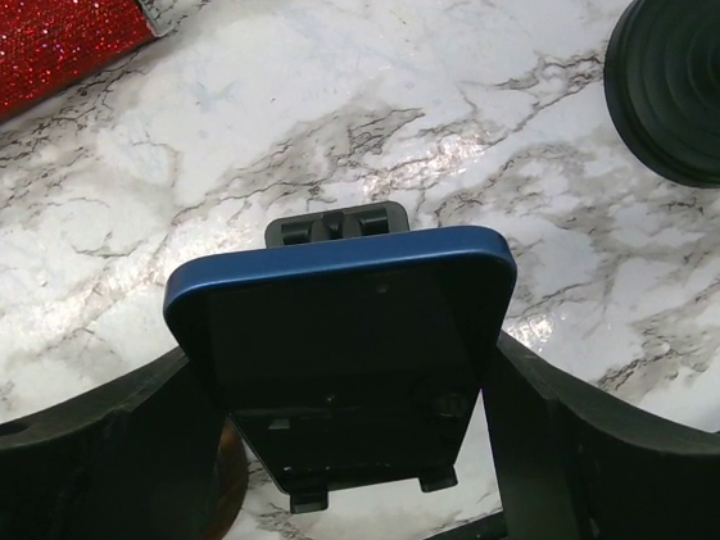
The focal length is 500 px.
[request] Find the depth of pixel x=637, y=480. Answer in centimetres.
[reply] 5.9cm
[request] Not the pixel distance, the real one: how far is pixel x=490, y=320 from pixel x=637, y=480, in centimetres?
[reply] 5.5cm
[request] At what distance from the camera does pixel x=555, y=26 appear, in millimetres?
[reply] 251mm
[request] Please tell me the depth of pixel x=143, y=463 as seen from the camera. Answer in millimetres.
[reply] 92mm
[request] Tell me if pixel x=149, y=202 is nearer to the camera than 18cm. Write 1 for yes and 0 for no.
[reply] 0
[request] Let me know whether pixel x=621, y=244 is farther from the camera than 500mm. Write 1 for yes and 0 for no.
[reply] 0
